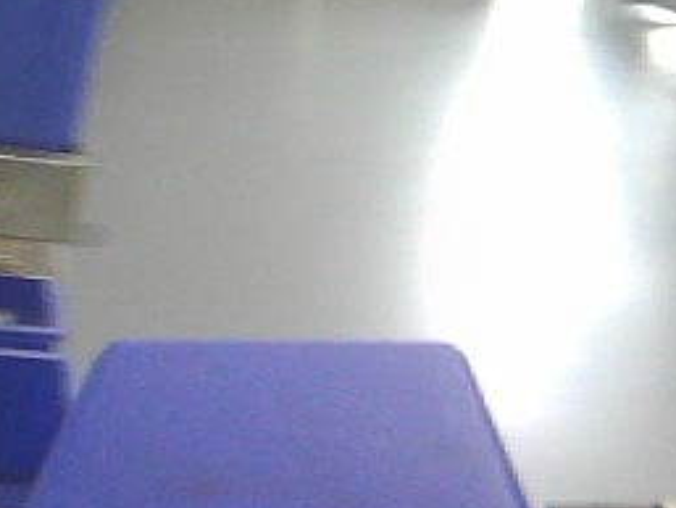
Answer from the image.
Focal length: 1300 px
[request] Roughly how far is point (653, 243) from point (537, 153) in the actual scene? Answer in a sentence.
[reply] Measured point to point, point (653, 243) and point (537, 153) are 1.7 ft apart.
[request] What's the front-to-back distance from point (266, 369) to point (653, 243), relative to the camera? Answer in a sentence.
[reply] From the camera, point (653, 243) is more distant than point (266, 369) by 8.3 ft.
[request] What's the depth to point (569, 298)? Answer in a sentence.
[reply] From where the picture was taken, point (569, 298) is about 7.9 ft away.
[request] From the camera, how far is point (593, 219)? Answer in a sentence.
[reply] The depth at point (593, 219) is 9.0 ft.
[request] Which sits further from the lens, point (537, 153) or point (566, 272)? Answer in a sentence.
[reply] Measured from the camera, the farther of point (566, 272) and point (537, 153) is point (537, 153).
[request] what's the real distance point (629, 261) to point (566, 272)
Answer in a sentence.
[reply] distance from point (629, 261) to point (566, 272) is roughly 0.5 ft
